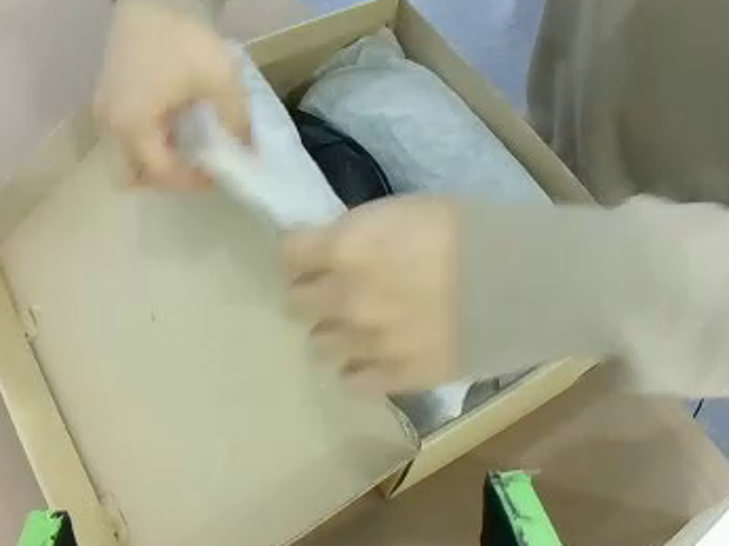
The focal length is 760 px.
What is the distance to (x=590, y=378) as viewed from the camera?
586 millimetres

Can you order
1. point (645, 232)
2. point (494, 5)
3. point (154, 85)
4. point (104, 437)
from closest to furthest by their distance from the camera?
point (645, 232) < point (154, 85) < point (104, 437) < point (494, 5)

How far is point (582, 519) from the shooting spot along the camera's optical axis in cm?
52.5

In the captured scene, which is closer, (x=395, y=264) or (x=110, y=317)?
(x=395, y=264)

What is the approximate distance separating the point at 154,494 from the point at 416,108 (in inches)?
13.72

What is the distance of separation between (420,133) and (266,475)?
0.281 meters

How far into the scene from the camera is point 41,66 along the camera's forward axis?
0.696 m

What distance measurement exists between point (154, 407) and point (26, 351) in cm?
12.9

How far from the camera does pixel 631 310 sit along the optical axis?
31.5 centimetres

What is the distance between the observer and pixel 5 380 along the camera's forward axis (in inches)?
19.49

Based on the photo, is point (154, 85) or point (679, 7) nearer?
point (154, 85)

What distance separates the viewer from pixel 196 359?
48.0 centimetres

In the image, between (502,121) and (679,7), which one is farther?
(502,121)

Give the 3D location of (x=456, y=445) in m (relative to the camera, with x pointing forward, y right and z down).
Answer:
(0.484, 0.060, 0.111)

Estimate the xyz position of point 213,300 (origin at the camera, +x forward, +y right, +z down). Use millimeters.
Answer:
(479, -95, 18)

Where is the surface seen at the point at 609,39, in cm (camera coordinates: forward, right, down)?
(54.3, 18.9, -17.5)

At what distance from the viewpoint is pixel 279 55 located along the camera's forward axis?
0.589 meters

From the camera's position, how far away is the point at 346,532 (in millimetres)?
504

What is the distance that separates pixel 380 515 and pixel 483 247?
0.266 m

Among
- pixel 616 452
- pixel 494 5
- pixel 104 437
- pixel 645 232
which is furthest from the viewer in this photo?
pixel 494 5

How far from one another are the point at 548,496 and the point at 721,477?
0.152m

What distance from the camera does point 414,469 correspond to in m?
0.467

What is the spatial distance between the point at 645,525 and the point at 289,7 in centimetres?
60.4
